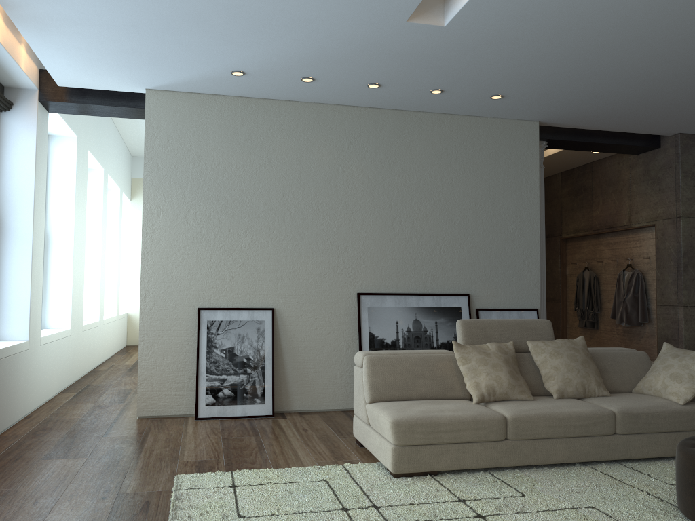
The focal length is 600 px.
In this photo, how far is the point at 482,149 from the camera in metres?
6.29

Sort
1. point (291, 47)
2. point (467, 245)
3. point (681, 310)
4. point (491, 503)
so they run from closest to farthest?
point (491, 503) → point (291, 47) → point (467, 245) → point (681, 310)

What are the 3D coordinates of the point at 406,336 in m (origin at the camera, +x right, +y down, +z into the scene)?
(0.58, 0.74, 5.91)

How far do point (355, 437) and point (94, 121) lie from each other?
612 cm

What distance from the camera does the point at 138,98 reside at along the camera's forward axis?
19.0 ft

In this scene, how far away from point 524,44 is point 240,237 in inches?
116

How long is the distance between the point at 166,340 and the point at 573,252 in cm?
617

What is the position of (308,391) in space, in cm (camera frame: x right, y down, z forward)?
(-37, 125, 575)

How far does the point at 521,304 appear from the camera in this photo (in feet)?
20.7

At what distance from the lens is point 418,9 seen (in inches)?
163

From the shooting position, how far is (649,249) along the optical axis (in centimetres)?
744

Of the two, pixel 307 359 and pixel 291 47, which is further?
pixel 307 359

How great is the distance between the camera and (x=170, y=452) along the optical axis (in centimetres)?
424

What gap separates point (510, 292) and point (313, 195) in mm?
2298

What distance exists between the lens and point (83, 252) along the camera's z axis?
7.80 meters

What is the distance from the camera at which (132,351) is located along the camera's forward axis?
37.1 feet

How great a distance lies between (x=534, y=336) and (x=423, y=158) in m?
2.30

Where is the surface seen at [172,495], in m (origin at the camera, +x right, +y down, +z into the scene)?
(-0.97, 1.30, 3.33)

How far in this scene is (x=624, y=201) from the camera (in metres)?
7.76

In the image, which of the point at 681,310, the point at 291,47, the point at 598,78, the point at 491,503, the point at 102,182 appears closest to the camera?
the point at 491,503

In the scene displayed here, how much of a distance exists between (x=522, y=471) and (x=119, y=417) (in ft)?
11.6

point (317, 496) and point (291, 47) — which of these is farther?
point (291, 47)

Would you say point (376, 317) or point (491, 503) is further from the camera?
point (376, 317)
